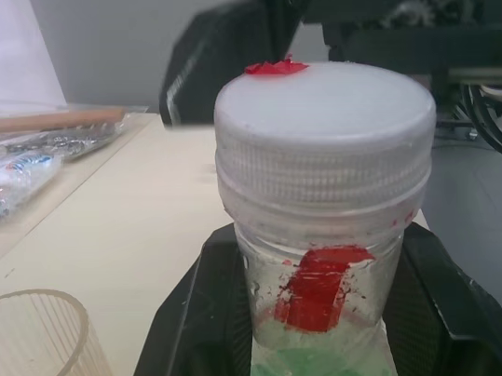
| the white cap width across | 3.4 cm |
